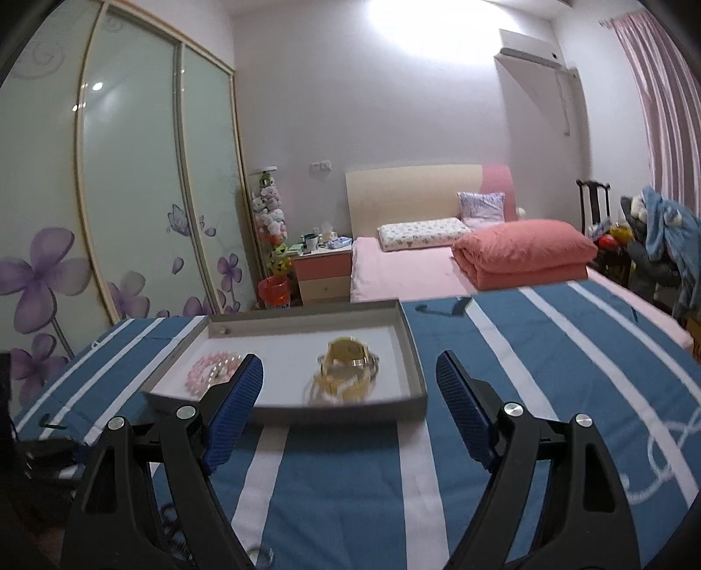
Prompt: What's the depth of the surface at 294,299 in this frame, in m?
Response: Somewhere near 2.236 metres.

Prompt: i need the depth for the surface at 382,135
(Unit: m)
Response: It's about 1.990 metres away.

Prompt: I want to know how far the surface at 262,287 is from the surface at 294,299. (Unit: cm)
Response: About 31.1 centimetres.

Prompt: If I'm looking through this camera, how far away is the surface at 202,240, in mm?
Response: 1500 millimetres or so.

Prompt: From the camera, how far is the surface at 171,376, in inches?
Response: 11.9 inches, roughly.

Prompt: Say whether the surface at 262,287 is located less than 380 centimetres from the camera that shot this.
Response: Yes.

